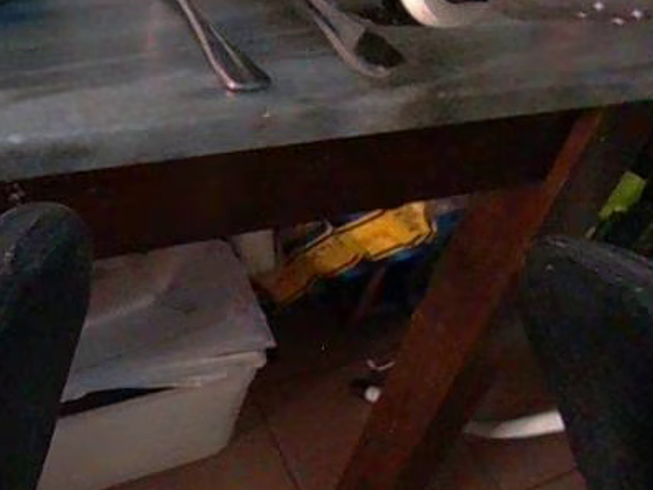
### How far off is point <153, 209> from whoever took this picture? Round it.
The depth is 11 inches.

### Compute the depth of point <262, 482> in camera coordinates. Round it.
It's about 36 inches away.

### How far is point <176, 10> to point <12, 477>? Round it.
10 inches

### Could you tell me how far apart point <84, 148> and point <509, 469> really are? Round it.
My estimate is 37 inches.

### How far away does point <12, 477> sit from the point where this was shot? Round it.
The camera is 3 inches from point <12, 477>.

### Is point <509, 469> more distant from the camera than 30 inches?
Yes.

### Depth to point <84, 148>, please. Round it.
Roughly 8 inches.

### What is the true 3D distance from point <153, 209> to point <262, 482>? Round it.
Roughly 28 inches in a straight line.

